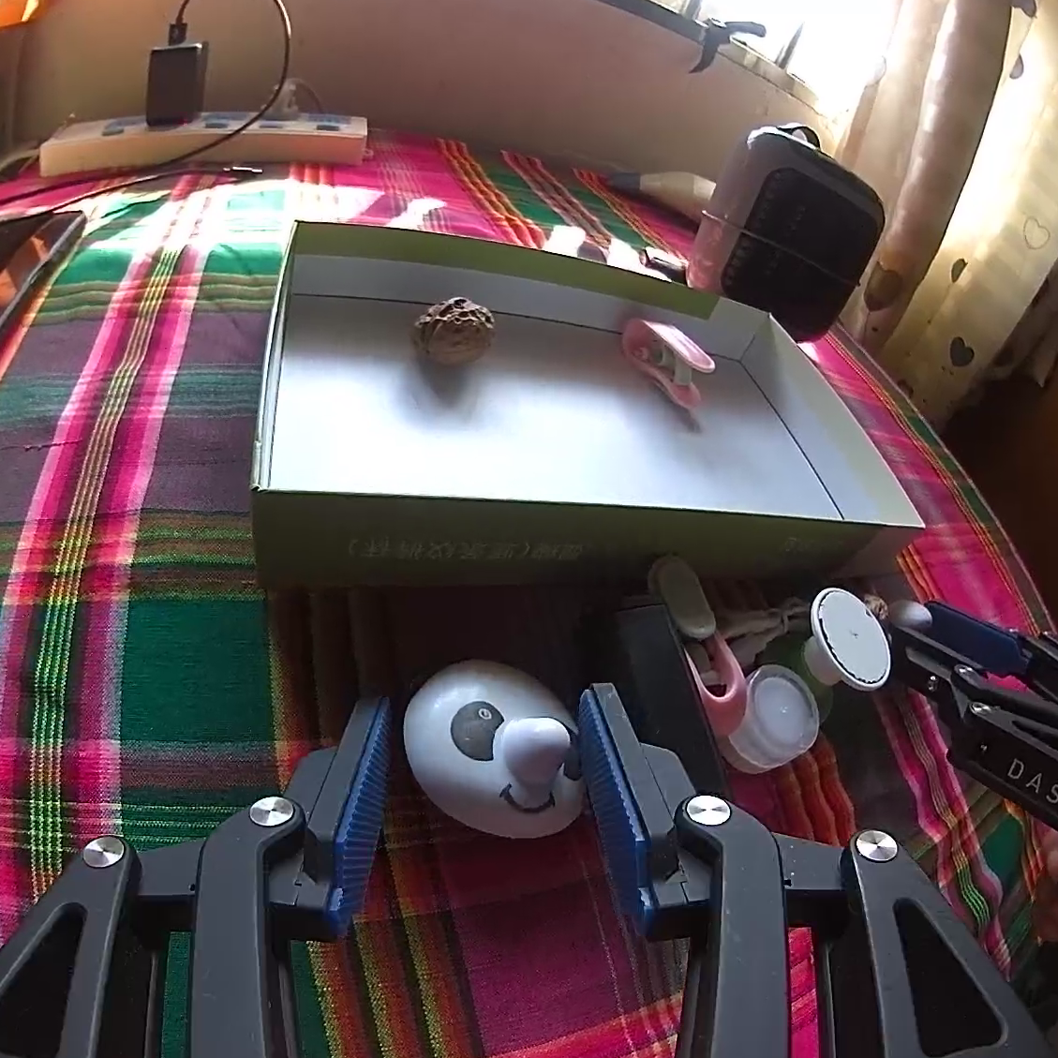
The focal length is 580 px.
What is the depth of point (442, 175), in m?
0.37
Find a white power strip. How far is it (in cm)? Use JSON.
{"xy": [307, 138], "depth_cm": 31.3}
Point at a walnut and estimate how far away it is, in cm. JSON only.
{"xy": [453, 333], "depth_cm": 18.9}
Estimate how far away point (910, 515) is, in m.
0.19
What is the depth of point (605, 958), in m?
0.10
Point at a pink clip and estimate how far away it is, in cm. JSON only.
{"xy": [662, 350], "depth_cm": 23.5}
